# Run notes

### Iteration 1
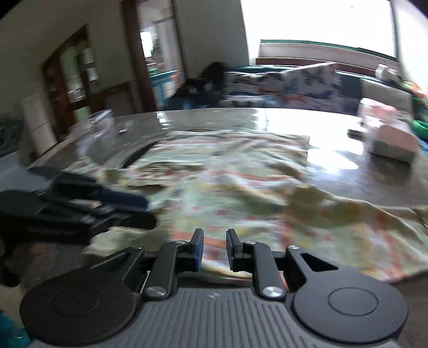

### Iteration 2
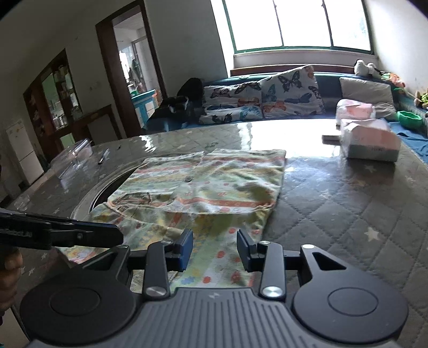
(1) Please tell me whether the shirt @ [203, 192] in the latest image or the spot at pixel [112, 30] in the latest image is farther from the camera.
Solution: the spot at pixel [112, 30] in the latest image
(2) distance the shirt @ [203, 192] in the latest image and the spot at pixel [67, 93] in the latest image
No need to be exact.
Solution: ~3.91 meters
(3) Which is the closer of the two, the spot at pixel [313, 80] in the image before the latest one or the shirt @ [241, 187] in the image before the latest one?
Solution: the shirt @ [241, 187] in the image before the latest one
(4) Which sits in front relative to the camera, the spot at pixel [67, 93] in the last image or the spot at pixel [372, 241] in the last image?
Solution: the spot at pixel [372, 241] in the last image
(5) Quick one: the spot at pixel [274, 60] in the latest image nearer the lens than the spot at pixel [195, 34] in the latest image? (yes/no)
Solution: no
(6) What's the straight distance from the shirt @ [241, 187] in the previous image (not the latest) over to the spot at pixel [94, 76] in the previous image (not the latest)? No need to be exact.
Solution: ~3.78 meters
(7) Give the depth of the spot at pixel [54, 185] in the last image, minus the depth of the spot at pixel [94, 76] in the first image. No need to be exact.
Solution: -2.13 meters
